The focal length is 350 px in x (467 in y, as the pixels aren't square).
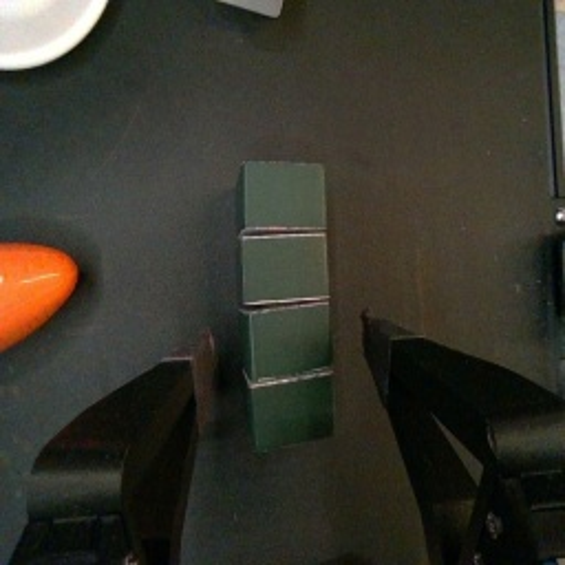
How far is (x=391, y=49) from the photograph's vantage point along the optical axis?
0.685 ft

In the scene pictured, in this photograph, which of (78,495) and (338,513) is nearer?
(78,495)

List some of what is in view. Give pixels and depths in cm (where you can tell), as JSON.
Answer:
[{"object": "orange carrot", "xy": [34, 294], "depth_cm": 15.0}, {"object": "sushi roll", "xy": [285, 338]}]

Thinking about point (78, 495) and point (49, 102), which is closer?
point (78, 495)

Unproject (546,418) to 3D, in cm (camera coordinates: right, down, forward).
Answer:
(5.6, 2.1, 7.4)

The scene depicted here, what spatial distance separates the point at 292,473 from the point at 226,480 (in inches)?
1.46

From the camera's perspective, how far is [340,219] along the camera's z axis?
0.664 ft

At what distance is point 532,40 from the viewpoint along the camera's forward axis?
22.7 cm

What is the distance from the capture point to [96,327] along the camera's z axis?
17.7cm

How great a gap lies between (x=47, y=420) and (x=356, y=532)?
175 mm

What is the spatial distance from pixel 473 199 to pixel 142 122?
20.1cm

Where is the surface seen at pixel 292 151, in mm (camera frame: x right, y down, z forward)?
(5, -57, 196)

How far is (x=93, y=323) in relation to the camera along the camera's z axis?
6.95 inches

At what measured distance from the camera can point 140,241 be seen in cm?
18.1

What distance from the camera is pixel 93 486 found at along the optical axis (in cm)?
6.9

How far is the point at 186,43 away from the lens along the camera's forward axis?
18.6 centimetres

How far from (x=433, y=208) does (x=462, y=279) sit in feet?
0.13
